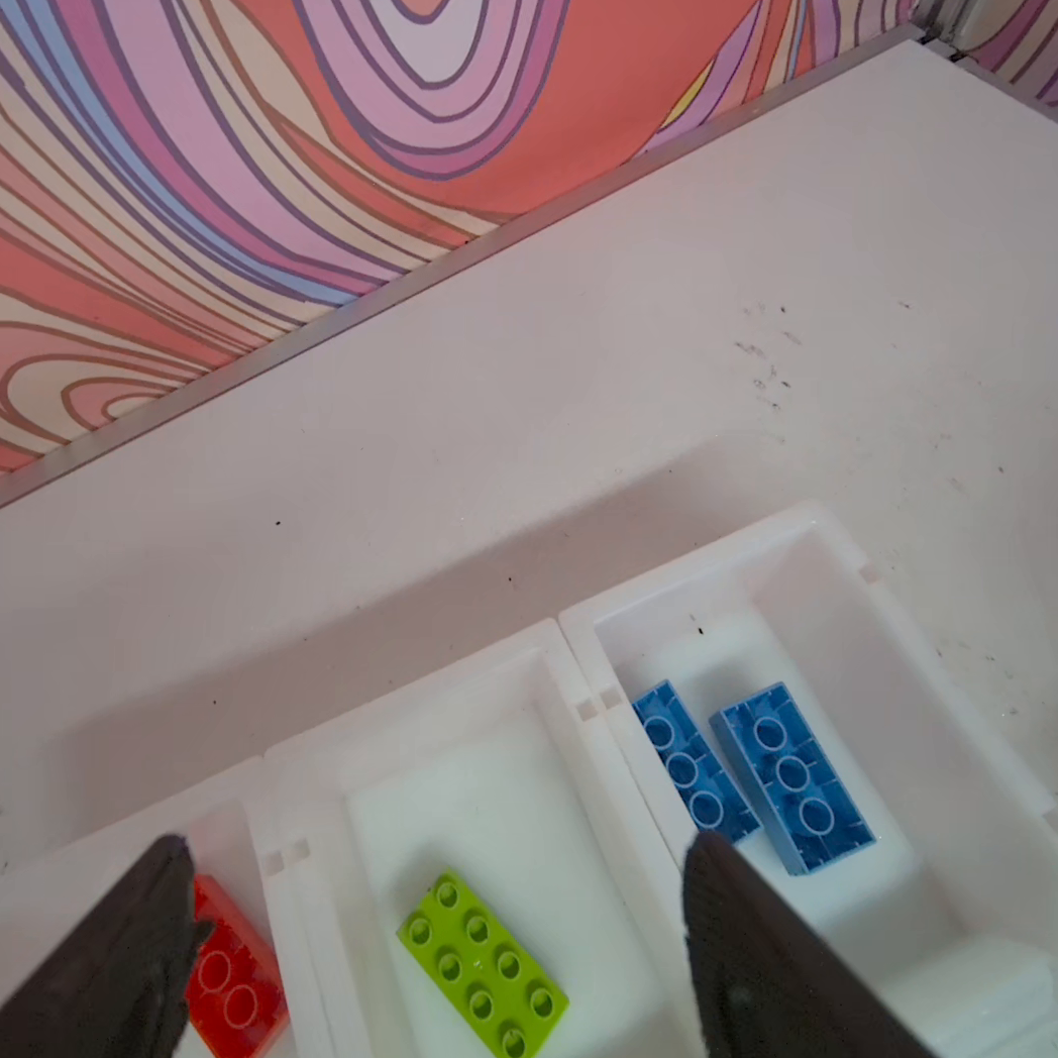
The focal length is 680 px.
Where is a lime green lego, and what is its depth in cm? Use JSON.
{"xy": [468, 953], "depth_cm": 26.3}
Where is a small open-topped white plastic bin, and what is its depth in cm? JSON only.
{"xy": [960, 912], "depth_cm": 27.2}
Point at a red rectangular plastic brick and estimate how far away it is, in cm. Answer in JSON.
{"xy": [240, 1013], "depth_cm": 26.2}
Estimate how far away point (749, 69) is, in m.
0.53
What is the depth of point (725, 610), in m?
0.33
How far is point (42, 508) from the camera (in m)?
0.41
